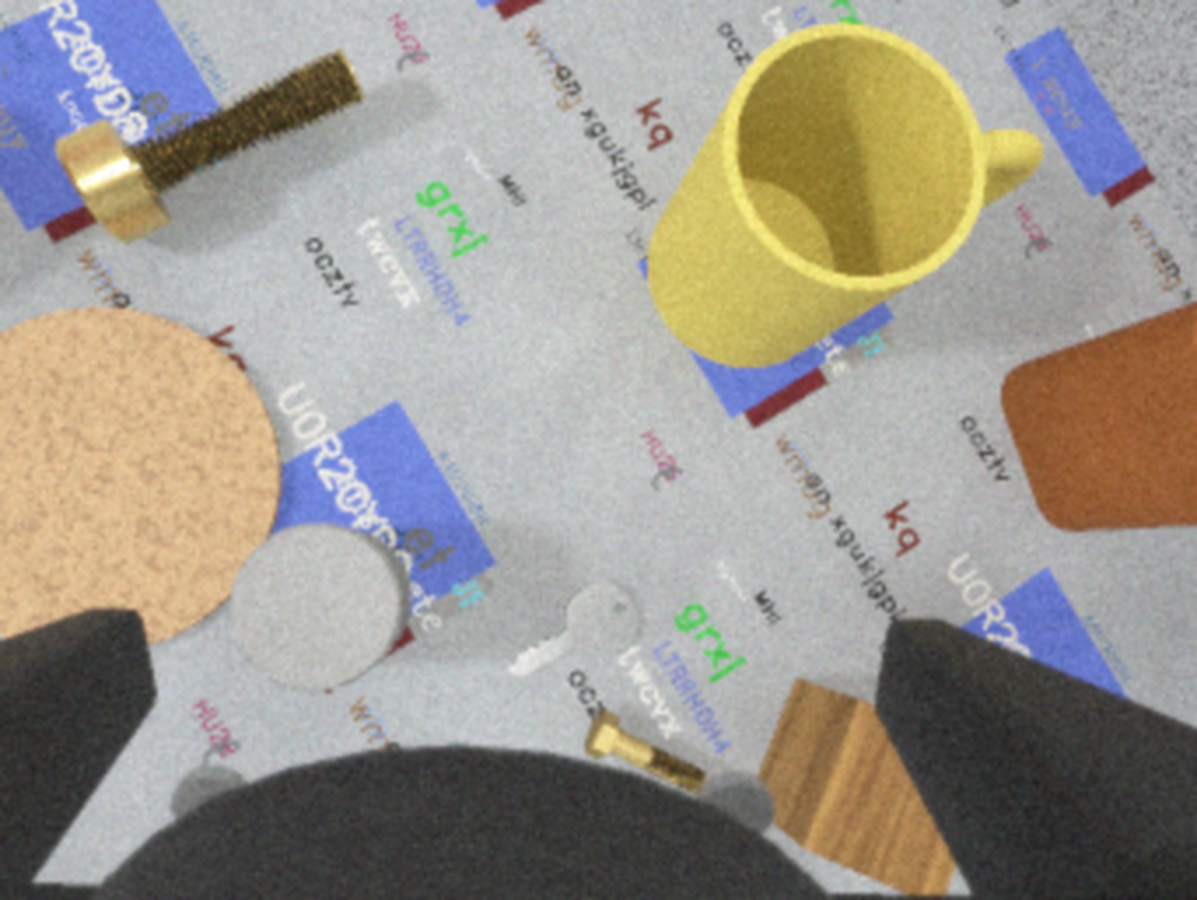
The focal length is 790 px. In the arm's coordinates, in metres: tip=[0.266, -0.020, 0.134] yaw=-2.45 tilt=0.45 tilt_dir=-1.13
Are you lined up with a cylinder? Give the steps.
Cylinder: pixel (320, 607)
Spot straight below the gripper: (483, 604)
Gap right in the image ~ -0.041 m
Gap up in the image ~ 0.002 m
Image right, in the arm's axes = (cos(yaw), sin(yaw)) = (cos(-2.45), sin(-2.45)) = (-0.770, -0.638)
Image up, in the arm's axes = (-sin(yaw), cos(yaw)) = (0.638, -0.770)
Move = gap right * image right + gap up * image up = -0.041 * (-0.770, -0.638) + 0.002 * (0.638, -0.770) = (0.033, 0.025) m
New position = tip + move = (0.266, -0.020) + (0.033, 0.025) = (0.299, 0.005) m
Distance to move = sqrt(0.033**2 + 0.025**2) = 0.041 m
Lined up (within 0.02 m)? 0.041 >= 0.02, so no
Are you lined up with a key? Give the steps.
Key: pixel (586, 628)
Spot straight below the gripper: (483, 604)
Gap right in the image ~ 0.030 m
Gap up in the image ~ -0.007 m
Image right, in the arm's axes = (cos(yaw), sin(yaw)) = (cos(-2.45), sin(-2.45)) = (-0.770, -0.638)
Image up, in the arm's axes = (-sin(yaw), cos(yaw)) = (0.638, -0.770)
Move = gap right * image right + gap up * image up = 0.030 * (-0.770, -0.638) + (-0.007) * (0.638, -0.770) = (-0.028, -0.014) m
New position = tip + move = (0.266, -0.020) + (-0.028, -0.014) = (0.238, -0.034) m
Distance to move = sqrt((-0.028)**2 + (-0.014)**2) = 0.031 m
Lined up (within 0.02 m)? 0.031 >= 0.02, so no
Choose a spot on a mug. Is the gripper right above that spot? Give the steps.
Mug: pixel (831, 187)
Spot straight below the gripper: (483, 604)
Gap right in the image ~ 0.104 m
Gap up in the image ~ 0.131 m
Image right, in the arm's axes = (cos(yaw), sin(yaw)) = (cos(-2.45), sin(-2.45)) = (-0.770, -0.638)
Image up, in the arm's axes = (-sin(yaw), cos(yaw)) = (0.638, -0.770)
Move = gap right * image right + gap up * image up = 0.104 * (-0.770, -0.638) + 0.131 * (0.638, -0.770) = (0.003, -0.167) m
New position = tip + move = (0.266, -0.020) + (0.003, -0.167) = (0.269, -0.187) m
Distance to move = sqrt(0.003**2 + (-0.167)**2) = 0.167 m
Lined up (within 0.02 m)? 0.167 >= 0.02, so no
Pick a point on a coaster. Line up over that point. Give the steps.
Coaster: pixel (92, 474)
Spot straight below the gripper: (483, 604)
Gap right in the image ~ -0.113 m
Gap up in the image ~ 0.036 m
Image right, in the arm's axes = (cos(yaw), sin(yaw)) = (cos(-2.45), sin(-2.45)) = (-0.770, -0.638)
Image up, in the arm's axes = (-sin(yaw), cos(yaw)) = (0.638, -0.770)
Move = gap right * image right + gap up * image up = -0.113 * (-0.770, -0.638) + 0.036 * (0.638, -0.770) = (0.110, 0.044) m
New position = tip + move = (0.266, -0.020) + (0.110, 0.044) = (0.376, 0.024) m
Distance to move = sqrt(0.110**2 + 0.044**2) = 0.118 m
Lined up already (within 0.02 m)? 0.118 >= 0.02, so no
